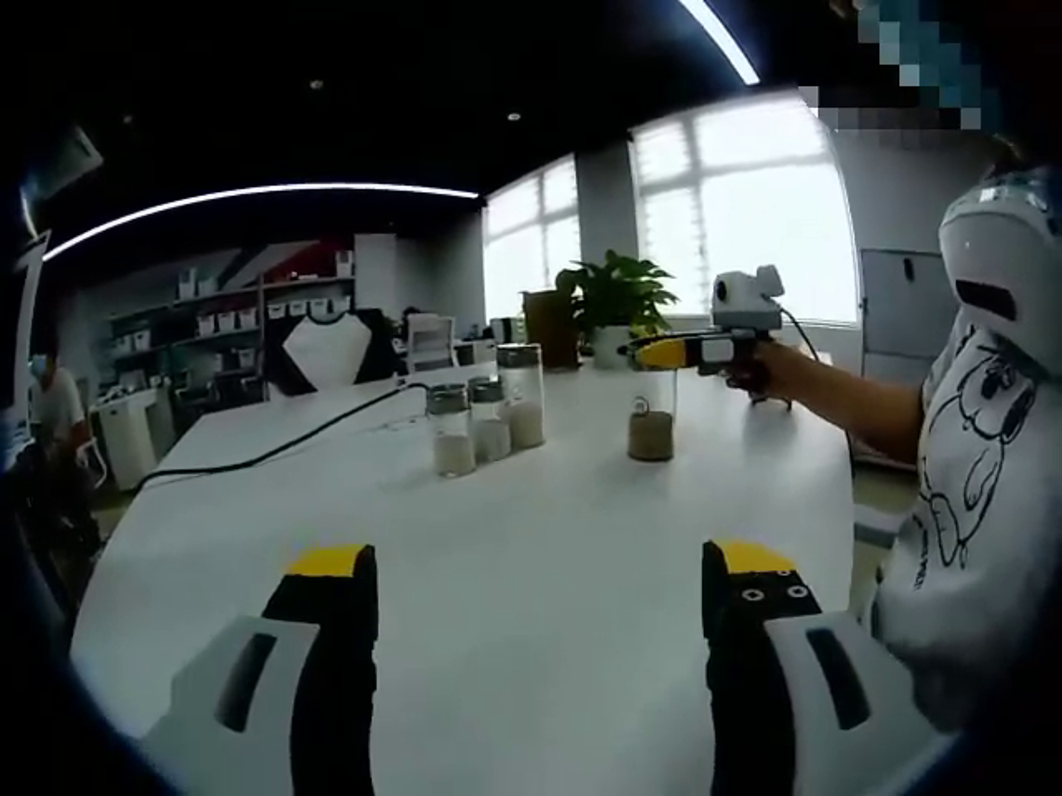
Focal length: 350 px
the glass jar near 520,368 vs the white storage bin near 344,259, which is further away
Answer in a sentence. It would be the white storage bin.
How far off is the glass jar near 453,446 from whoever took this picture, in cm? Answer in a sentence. It's roughly 34.2 cm from the lens.
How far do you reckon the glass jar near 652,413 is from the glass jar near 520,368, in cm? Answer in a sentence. It comes to 15.9 cm.
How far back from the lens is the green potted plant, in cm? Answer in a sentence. It's 101.6 cm away.
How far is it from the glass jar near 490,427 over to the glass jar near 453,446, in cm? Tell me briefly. Best guess: 5.2 cm.
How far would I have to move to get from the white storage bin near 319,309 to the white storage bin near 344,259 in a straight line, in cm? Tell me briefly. About 85.3 cm, straight-line.
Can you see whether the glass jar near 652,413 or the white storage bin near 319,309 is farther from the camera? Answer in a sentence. The white storage bin is further.
